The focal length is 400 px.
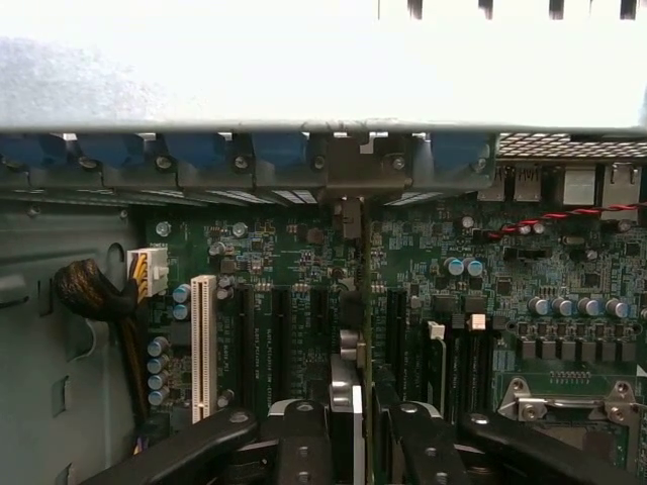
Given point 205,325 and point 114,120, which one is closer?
point 114,120

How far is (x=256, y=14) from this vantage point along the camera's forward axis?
61 mm

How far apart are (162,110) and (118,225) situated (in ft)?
0.530

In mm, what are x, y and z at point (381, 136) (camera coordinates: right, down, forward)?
(15, -28, 102)

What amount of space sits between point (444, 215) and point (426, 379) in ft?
0.289

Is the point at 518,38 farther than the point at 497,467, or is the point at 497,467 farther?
the point at 497,467

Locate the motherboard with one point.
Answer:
(293, 253)

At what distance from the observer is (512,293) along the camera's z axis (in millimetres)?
213

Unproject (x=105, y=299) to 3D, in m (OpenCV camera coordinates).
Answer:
(-0.085, 0.020, 0.155)

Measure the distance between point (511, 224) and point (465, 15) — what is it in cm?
12.0

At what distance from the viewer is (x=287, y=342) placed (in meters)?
0.215

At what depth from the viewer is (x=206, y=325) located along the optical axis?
206 mm

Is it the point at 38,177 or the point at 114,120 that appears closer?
the point at 114,120

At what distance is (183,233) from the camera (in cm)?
21.5

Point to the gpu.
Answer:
[346,303]

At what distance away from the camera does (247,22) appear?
6.1 centimetres

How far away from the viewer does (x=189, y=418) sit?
8.62 inches

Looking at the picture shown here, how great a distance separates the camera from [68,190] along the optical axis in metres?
0.112

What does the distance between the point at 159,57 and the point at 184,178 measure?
0.150ft
